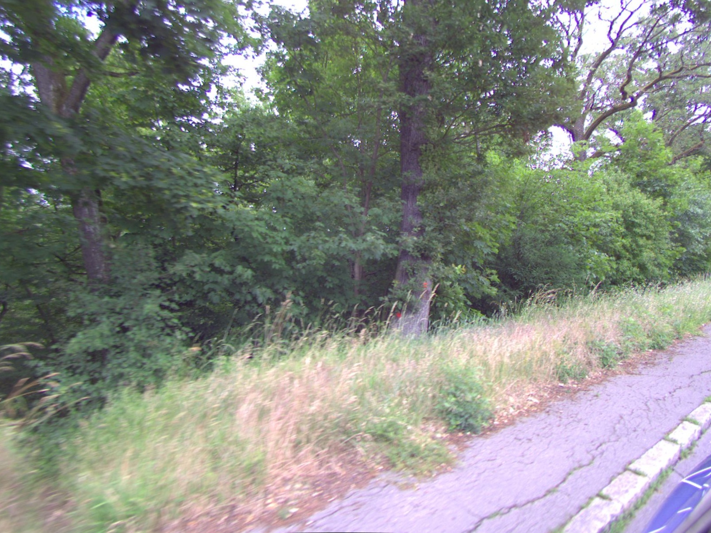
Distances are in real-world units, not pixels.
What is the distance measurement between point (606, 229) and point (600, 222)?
47 centimetres

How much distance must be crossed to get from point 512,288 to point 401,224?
5.03 m

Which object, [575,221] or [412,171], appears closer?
[412,171]

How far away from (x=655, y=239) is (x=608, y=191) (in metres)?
5.23

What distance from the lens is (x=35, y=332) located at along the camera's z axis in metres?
11.9

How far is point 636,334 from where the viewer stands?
732 centimetres

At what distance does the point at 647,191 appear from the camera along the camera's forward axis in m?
17.4

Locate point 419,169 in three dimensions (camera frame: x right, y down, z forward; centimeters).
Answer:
(129, -191, 899)

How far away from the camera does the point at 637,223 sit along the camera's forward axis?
15.8m

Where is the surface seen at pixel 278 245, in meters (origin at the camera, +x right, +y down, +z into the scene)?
(-1.34, -0.35, 7.61)

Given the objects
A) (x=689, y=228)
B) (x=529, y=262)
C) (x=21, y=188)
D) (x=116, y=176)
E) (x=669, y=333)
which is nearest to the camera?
(x=116, y=176)

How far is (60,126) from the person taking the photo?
3983 mm

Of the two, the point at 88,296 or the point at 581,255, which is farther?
the point at 581,255

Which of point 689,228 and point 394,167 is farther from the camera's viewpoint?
point 689,228

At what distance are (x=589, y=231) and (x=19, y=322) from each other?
707 inches

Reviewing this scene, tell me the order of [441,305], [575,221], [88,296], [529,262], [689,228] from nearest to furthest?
[88,296] < [441,305] < [529,262] < [575,221] < [689,228]

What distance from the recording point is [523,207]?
14.9 m

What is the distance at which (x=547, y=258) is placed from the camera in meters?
12.8

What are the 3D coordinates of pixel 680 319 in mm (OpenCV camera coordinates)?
(6366, 1005, 8869)

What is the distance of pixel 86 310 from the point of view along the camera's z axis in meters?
5.57

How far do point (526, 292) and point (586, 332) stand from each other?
6.29 m

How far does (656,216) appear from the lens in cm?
1554

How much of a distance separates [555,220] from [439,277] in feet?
27.0
